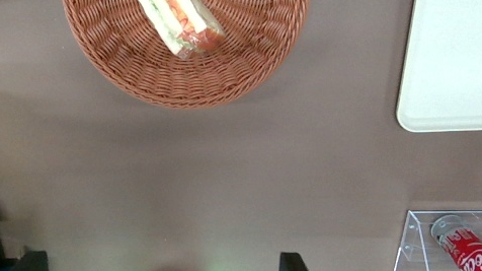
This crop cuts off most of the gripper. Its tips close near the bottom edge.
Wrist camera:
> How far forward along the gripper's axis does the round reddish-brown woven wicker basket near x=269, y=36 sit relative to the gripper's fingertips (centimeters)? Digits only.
35.9
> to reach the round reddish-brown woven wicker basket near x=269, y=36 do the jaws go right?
yes
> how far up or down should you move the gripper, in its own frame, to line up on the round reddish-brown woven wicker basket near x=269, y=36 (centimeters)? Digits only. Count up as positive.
11.7
